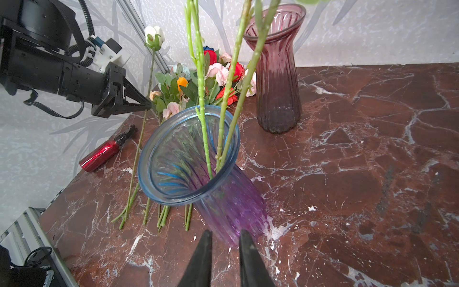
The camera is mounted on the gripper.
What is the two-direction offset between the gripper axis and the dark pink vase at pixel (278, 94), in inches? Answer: Right by 4.4 in; up by 1.1 in.
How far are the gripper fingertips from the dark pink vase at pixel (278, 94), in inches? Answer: 11.2 in.
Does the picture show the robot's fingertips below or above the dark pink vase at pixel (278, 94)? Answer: Below.
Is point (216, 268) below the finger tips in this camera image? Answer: Yes.
